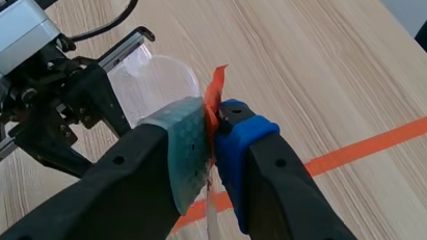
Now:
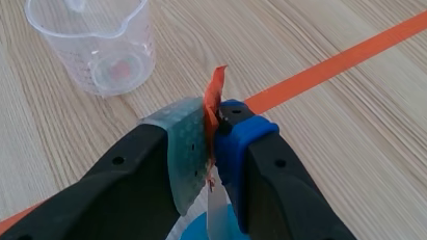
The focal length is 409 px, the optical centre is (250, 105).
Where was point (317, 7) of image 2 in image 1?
[329, 102]
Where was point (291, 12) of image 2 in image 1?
[306, 104]
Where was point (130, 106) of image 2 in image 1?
hidden
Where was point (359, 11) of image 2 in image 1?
[363, 112]
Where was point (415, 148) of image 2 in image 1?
out of view
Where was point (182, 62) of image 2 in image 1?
hidden
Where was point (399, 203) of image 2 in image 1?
out of view
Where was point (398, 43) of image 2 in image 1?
[389, 147]
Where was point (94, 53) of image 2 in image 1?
hidden
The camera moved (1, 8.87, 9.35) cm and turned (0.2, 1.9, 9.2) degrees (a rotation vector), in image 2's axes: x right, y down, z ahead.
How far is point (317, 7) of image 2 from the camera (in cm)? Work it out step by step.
Match in image 1: (329, 102)
Lens distortion: small
With the camera's turn undone = (329, 102) rotated by (-0.2, -1.9, -9.2) degrees = (314, 92)
Disparity in y = 92 − 7 = 85 px
Pixels from centre = 92 − 105 = -13 px
Depth = (focal length × move down − pixels from centre × move ahead) ÷ disparity = (409 × 8.87 − (-13) × 9.35) ÷ 85 = (3627.83 − (-121.55)) ÷ 85 = 3749.38 ÷ 85 = 44.1 cm
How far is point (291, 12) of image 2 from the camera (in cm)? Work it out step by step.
Match in image 1: (306, 104)
Lens distortion: small
With the camera's turn undone = (306, 104) rotated by (-0.2, -1.9, -9.2) degrees = (292, 98)
Disparity in y = 98 − 12 = 86 px
Pixels from centre = 98 − 105 = -7 px
Depth = (focal length × move down − pixels from centre × move ahead) ÷ disparity = (409 × 8.87 − (-7) × 9.35) ÷ 86 = (3627.83 − (-65.45)) ÷ 86 = 3693.28 ÷ 86 = 42.9 cm
